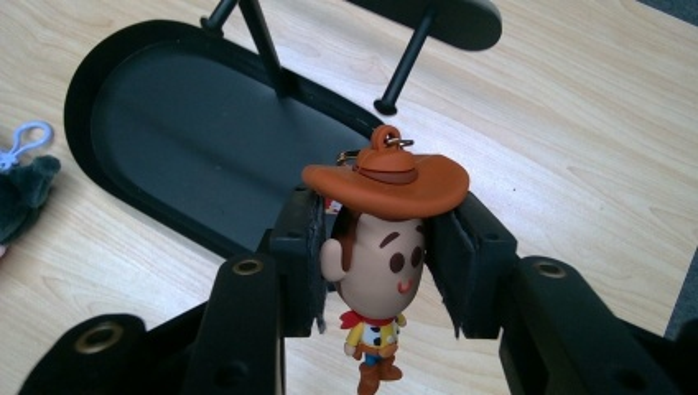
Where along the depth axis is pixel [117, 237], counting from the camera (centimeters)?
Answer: Roughly 30.2 cm.
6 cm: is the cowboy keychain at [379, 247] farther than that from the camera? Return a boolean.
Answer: True
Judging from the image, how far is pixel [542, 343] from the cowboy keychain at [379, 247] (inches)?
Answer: Roughly 1.6 in.
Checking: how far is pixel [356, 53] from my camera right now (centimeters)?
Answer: Roughly 32.0 cm.
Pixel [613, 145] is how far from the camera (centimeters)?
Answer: Roughly 30.8 cm.
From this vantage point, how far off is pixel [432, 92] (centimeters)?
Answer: Roughly 31.5 cm.
